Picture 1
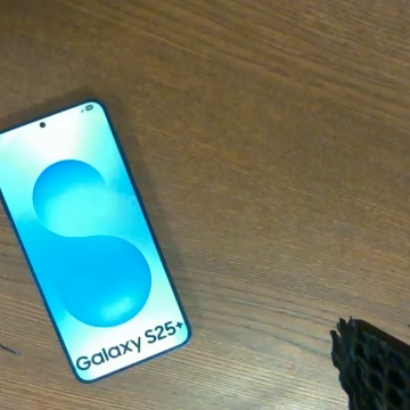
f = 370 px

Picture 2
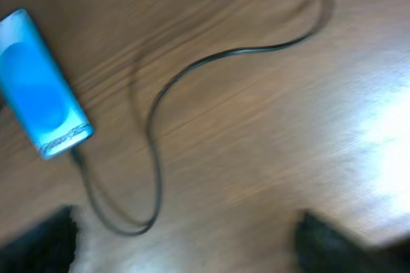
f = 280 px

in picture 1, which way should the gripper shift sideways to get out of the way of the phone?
right
